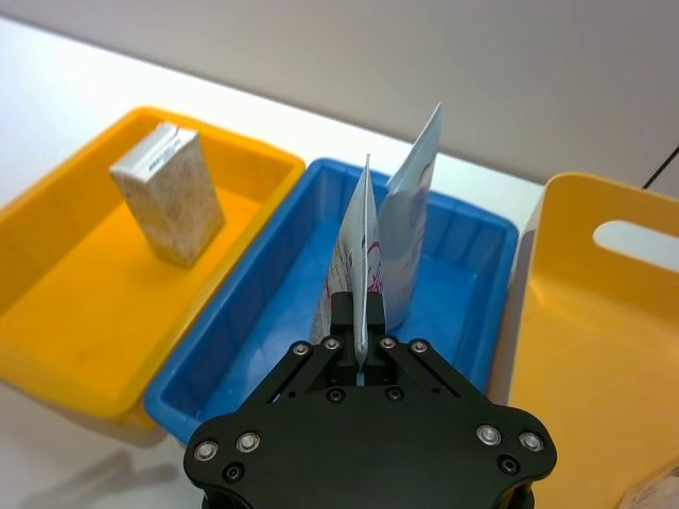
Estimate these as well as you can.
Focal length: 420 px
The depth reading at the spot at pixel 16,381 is 23 centimeters.
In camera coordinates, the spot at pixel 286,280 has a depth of 36 centimeters.
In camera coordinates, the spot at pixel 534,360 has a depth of 34 centimeters.
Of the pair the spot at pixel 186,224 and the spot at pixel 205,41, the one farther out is the spot at pixel 205,41.
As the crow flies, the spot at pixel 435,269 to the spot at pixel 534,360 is 11 centimeters.
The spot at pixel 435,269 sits 39 centimeters from the camera.
